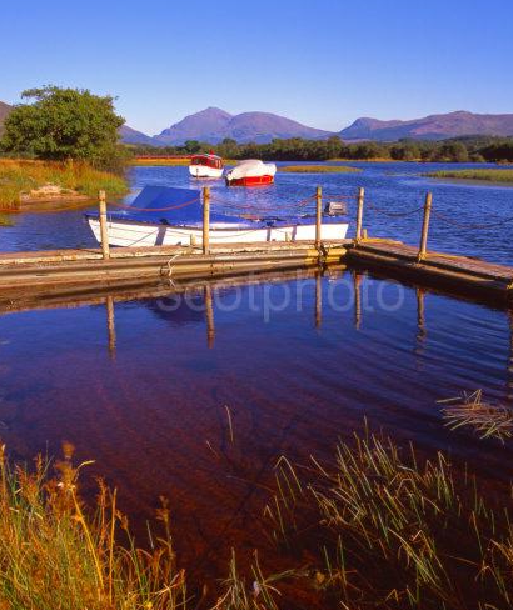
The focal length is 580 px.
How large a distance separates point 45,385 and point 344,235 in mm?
12701

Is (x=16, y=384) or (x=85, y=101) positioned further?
(x=85, y=101)

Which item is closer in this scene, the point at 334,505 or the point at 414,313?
the point at 334,505

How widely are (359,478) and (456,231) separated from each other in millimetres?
21604

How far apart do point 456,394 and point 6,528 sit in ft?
19.9

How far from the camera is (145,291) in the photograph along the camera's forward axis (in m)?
14.2

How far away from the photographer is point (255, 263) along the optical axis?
1669 centimetres

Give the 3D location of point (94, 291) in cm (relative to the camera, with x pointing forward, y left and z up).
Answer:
(1408, 388, 32)

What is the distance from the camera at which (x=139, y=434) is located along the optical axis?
666 cm

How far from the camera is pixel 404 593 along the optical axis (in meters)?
4.06

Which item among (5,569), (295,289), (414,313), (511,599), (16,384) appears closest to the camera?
(5,569)

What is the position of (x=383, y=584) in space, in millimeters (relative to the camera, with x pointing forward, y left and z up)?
(4163, -916, -2013)

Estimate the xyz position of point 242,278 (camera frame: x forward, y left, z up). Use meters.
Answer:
(16.04, 0.39, 0.75)

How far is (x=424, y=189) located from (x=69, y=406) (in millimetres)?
45125

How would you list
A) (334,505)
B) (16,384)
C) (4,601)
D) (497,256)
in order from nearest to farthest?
(4,601) < (334,505) < (16,384) < (497,256)

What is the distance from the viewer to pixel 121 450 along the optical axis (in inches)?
247

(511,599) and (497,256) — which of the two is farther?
(497,256)

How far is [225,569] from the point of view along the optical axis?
4.43 m

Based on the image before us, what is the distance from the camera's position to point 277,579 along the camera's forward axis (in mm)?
4240

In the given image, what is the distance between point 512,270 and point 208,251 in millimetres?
7714

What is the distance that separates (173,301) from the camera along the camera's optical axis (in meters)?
13.4

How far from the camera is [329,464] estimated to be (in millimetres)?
5865

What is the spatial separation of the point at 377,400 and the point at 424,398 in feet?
2.12
